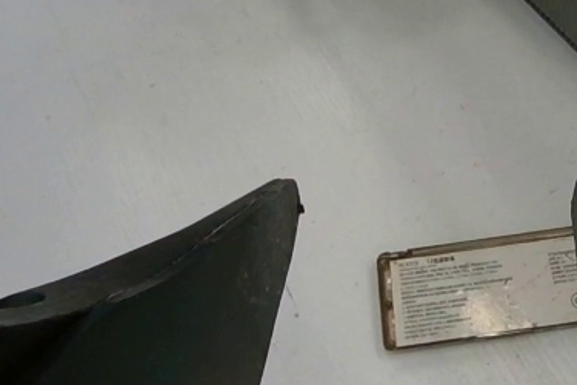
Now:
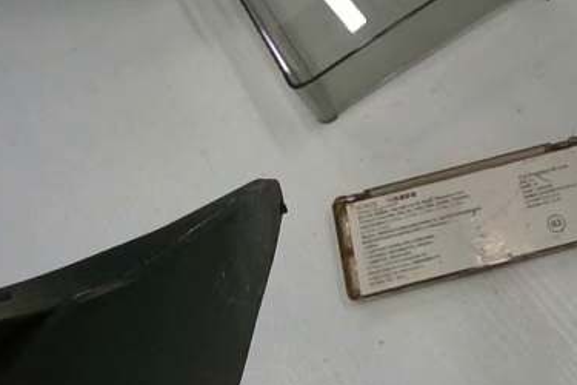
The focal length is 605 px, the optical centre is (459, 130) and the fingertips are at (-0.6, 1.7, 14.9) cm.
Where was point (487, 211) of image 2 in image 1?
[517, 282]
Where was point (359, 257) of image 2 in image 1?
[397, 311]
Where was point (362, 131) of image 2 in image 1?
[408, 194]
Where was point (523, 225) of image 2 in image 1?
[549, 298]
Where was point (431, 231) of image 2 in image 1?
[465, 294]
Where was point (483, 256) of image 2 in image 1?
[510, 322]
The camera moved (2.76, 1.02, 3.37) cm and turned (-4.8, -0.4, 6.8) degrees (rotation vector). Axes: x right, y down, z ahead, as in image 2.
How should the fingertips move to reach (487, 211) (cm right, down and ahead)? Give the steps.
Match in image 1: (517, 282)
Lens distortion: small
With the camera's turn undone = (517, 282) rotated by (4.8, 0.4, -6.8) degrees = (535, 221)
Disparity in x = 535 - 487 = 48 px
Pixels from centre = 535 - 459 = 76 px
Depth = (focal length × move right - pixels from centre × move ahead) / disparity = (605 × 2.76 - 76 × 3.37) / 48 = (1669.8 - 256.12) / 48 = 1413.68 / 48 = 29.5 cm
Right of the camera = (x - centre x) × depth / focal length = (487 - 459) × 29.5 / 605 = 1.4 cm
Down from the camera = (y - centre y) × depth / focal length = (211 - 130) × 29.5 / 605 = 3.9 cm
Offset = (right, down, depth) - fingertips = (1.4, 3.9, 29.5) - (-0.6, 1.7, 14.9) = (2.0, 2.2, 14.6) cm
Between the fingers? no
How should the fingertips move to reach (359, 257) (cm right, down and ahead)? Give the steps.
Match in image 1: (397, 311)
Lens distortion: small
With the camera's turn undone = (397, 311) rotated by (4.8, 0.4, -6.8) degrees = (421, 263)
Disparity in x = 421 - 359 = 62 px
Pixels from centre = 421 - 459 = -38 px
Depth = (focal length × move right - pixels from centre × move ahead) / disparity = (605 × 2.76 - (-38) × 3.37) / 62 = (1669.8 - (-128.06)) / 62 = 1797.86 / 62 = 29.0 cm
Right of the camera = (x - centre x) × depth / focal length = (359 - 459) × 29.0 / 605 = -4.8 cm
Down from the camera = (y - centre y) × depth / focal length = (257 - 130) × 29.0 / 605 = 6.1 cm
Offset = (right, down, depth) - fingertips = (-4.8, 6.1, 29.0) - (-0.6, 1.7, 14.9) = (-4.2, 4.4, 14.1) cm
Between the fingers? no
